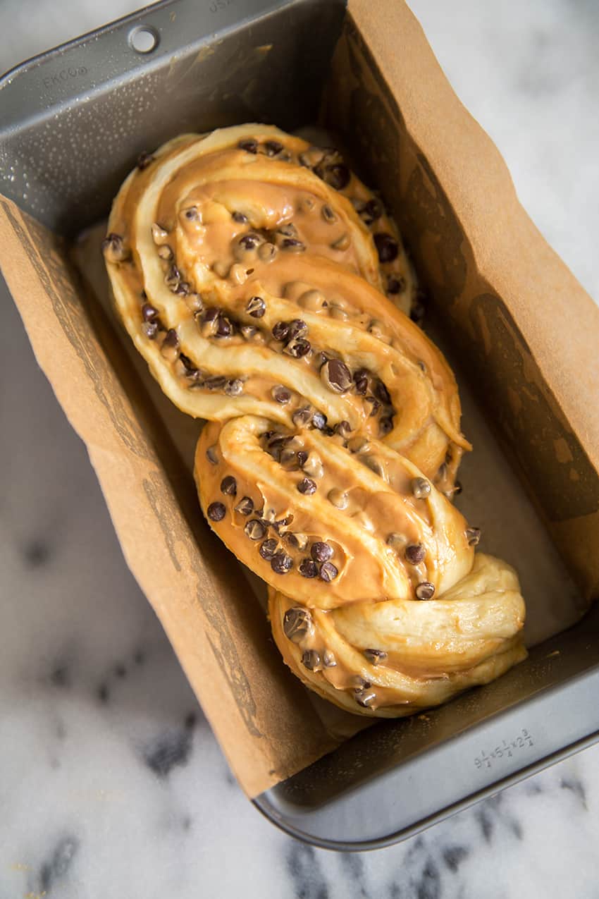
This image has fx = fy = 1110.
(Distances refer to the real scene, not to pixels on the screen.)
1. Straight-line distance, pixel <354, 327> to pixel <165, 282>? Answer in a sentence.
As the crow flies, pixel <354, 327> to pixel <165, 282> is 67 mm.
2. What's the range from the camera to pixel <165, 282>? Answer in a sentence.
The distance between the lens and pixel <165, 282> is 374 mm.
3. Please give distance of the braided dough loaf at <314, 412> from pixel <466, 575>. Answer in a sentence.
The 3D distance between the braided dough loaf at <314, 412> and pixel <466, 575> comes to 73 mm.
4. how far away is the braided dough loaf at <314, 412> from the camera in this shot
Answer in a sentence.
The distance from the camera to the braided dough loaf at <314, 412> comes out to 360 mm.
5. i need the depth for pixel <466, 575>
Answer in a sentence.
The distance from the camera to pixel <466, 575> is 364 mm.
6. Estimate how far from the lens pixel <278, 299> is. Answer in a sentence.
Relative to the camera, pixel <278, 299> sits at a depth of 362 mm.
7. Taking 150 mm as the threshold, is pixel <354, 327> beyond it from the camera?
Yes
